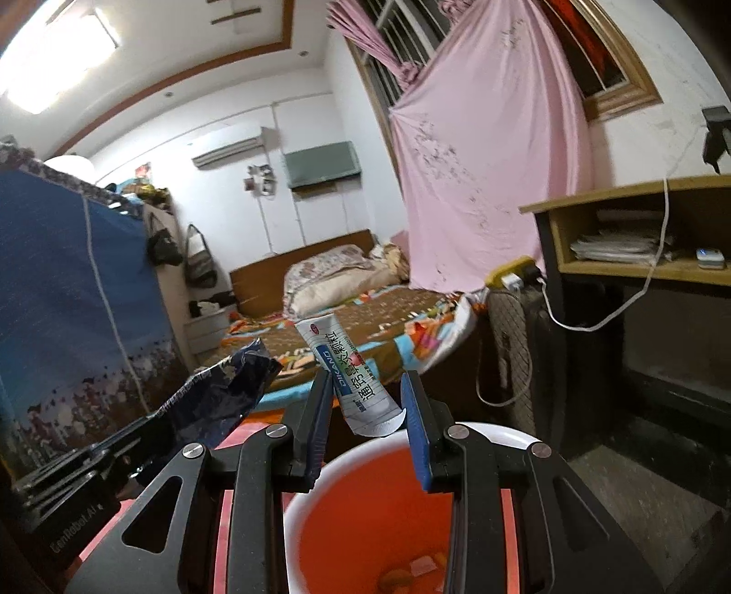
The point at x=191, y=312 is at a depth of 7 feet.
The point at x=338, y=269 has a depth from the camera of 7 feet.
Depth-wise, of the white sachet located at x=347, y=379 and the point at x=367, y=87, the nearer is the white sachet located at x=347, y=379.
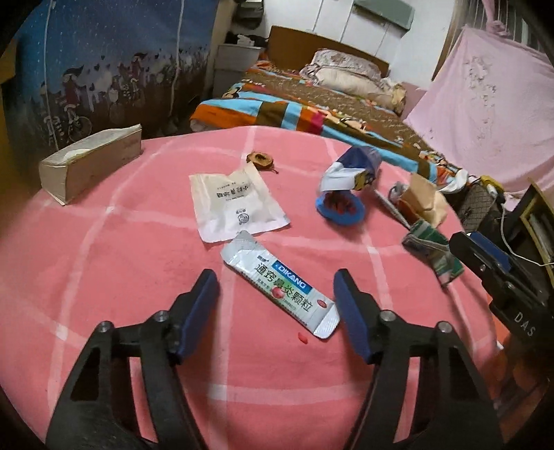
Depth-wise, of the point at x=311, y=182 and the white sachet located at x=236, y=204, the nearer is the white sachet located at x=236, y=204.
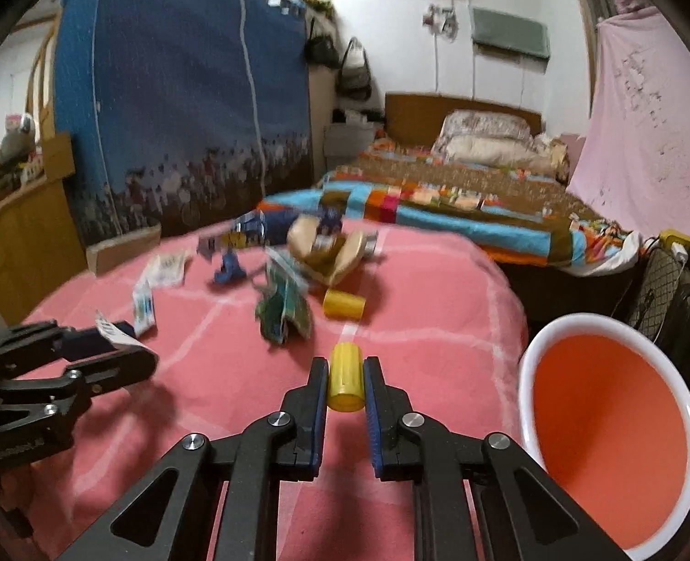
Depth-wise, of the small yellow plastic cylinder located at x=345, y=381 and the pink checked blanket located at x=436, y=307, the nearer is the small yellow plastic cylinder.
